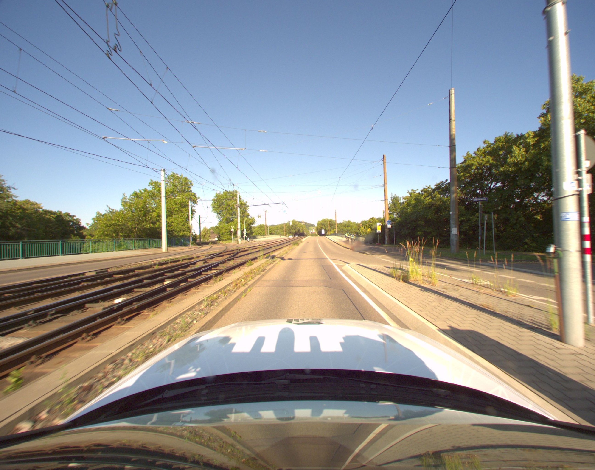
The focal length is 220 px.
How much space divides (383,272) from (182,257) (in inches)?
557

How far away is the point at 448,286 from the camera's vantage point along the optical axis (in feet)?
19.2

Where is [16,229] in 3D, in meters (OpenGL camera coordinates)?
(-38.35, 0.61, -29.97)

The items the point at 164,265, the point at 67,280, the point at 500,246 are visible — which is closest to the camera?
the point at 67,280

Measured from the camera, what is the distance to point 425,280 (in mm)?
6567

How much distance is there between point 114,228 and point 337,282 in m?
29.0

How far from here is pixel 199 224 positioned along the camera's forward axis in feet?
199

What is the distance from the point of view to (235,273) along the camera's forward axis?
27.3 ft

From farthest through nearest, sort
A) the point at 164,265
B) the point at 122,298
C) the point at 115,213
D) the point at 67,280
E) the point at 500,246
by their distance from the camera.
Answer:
the point at 115,213 → the point at 500,246 → the point at 164,265 → the point at 67,280 → the point at 122,298

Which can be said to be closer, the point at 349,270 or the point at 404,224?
the point at 349,270

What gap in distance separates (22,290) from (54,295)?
1.45 m

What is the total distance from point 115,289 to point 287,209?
36190 mm

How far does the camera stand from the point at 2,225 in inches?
1170

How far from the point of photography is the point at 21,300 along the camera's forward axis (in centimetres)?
558

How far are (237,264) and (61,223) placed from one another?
263 feet

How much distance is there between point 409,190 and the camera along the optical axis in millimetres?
27666

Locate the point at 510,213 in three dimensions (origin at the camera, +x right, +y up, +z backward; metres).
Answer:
(17.04, 1.63, -18.16)

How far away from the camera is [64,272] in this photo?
979 cm

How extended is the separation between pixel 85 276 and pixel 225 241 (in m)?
50.6

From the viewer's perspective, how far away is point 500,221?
69.9 feet

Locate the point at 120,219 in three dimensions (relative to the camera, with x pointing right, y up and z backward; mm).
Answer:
(-19764, 1485, -24246)

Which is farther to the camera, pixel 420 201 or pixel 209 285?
pixel 420 201
